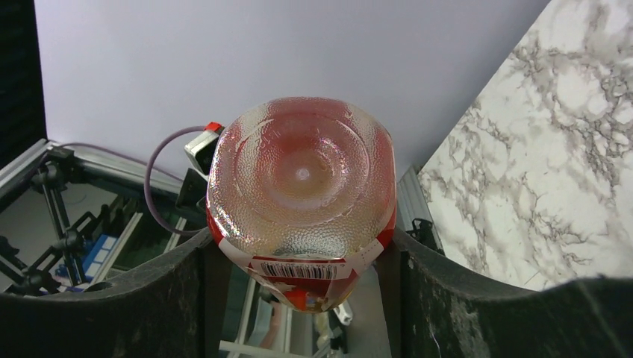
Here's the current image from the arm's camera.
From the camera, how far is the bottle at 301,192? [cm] About 10.4 cm.
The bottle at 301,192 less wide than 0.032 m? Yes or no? No.
